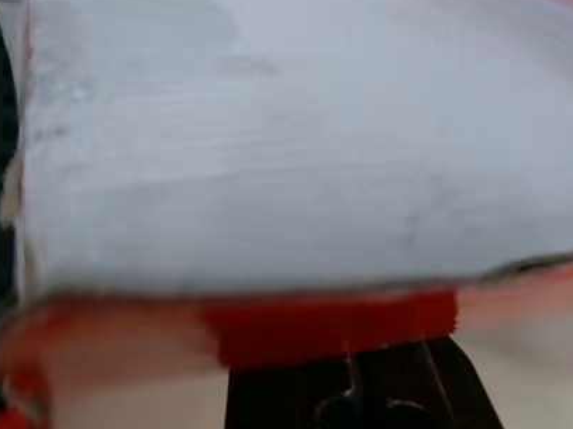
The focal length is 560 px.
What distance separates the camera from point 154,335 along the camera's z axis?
9.4 cm

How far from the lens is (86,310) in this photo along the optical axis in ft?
0.317

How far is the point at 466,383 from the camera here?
0.069 meters

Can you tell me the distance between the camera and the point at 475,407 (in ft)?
0.217

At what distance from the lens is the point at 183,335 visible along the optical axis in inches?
3.48

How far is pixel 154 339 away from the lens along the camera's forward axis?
94mm

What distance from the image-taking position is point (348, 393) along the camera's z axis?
2.58 inches
